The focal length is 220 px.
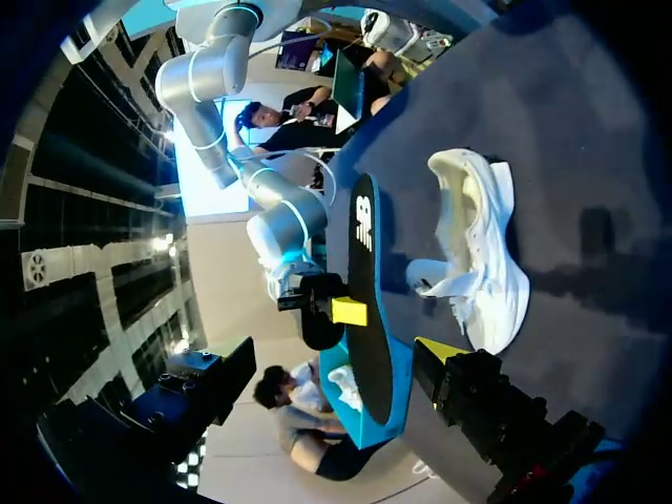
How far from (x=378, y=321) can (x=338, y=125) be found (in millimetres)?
1315

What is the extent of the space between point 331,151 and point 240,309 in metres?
1.944

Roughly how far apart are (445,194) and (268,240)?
32.7 cm

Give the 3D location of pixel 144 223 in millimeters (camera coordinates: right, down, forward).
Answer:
(-4805, -857, 4050)

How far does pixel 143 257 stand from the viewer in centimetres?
409.9

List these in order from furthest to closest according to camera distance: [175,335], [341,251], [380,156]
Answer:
[175,335], [341,251], [380,156]

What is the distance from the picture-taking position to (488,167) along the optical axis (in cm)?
22.2

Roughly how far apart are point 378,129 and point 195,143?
502mm

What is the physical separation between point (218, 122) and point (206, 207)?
5.412 feet

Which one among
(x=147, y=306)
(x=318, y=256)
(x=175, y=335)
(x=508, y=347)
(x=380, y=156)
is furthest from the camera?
(x=175, y=335)

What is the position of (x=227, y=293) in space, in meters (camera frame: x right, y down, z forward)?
(-1.209, 0.413, 2.290)

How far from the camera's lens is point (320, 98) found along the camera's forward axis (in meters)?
1.211

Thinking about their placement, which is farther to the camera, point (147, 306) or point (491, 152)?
point (147, 306)

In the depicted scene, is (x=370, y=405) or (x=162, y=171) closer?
(x=370, y=405)

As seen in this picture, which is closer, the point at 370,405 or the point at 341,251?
the point at 370,405

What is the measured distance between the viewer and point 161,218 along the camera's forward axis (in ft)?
15.770

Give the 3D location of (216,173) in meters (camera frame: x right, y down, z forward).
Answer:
(-0.352, -0.249, 0.567)

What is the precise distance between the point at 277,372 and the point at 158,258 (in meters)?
5.575

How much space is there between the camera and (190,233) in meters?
2.015

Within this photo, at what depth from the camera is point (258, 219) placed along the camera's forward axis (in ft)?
1.397

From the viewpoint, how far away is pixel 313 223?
457 mm

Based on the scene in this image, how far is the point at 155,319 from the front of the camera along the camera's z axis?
175.38 inches

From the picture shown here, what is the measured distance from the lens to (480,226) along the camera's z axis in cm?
20.4
